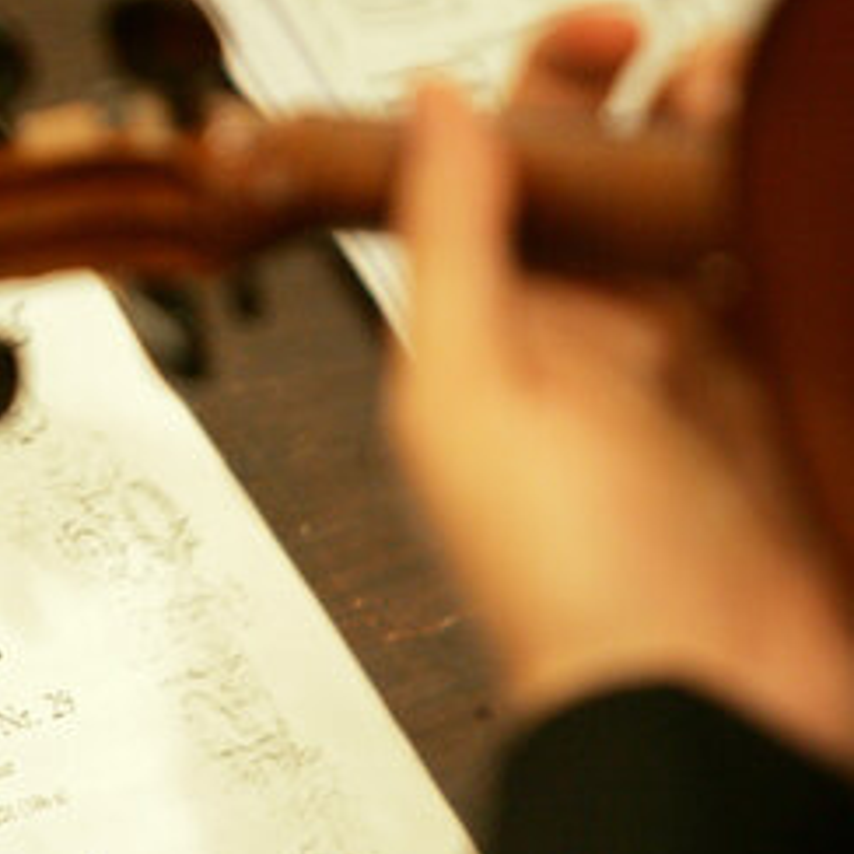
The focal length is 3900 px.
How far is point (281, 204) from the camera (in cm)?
75.3
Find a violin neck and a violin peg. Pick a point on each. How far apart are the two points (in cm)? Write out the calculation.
Violin neck: at (554, 187), depth: about 73.4 cm
Violin peg: at (166, 50), depth: about 74.4 cm
Gap across the image: about 7.8 cm
Depth gap = 74.4 - 73.4 = 1.0 cm
Straight-line distance = sqrt(gap across the image^2 + depth gap^2) = sqrt(7.8^2 + 1.0^2) = 7.9 cm
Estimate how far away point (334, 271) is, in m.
0.934
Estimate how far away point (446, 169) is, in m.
0.706
